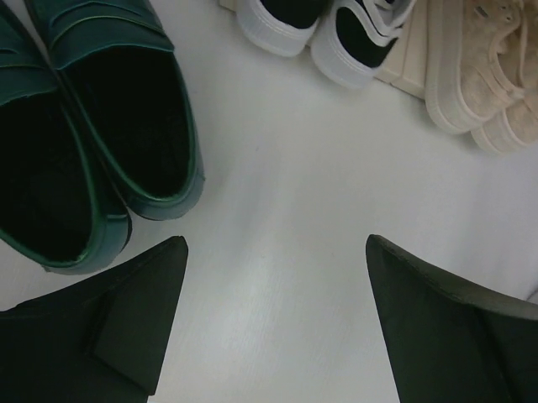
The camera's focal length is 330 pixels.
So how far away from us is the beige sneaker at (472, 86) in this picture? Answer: around 35.9 centimetres
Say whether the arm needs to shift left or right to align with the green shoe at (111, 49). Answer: left
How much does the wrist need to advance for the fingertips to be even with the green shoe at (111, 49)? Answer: around 13.9 centimetres
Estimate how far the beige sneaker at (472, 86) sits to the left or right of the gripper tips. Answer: right: 21.6 centimetres
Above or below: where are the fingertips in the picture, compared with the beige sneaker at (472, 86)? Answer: below
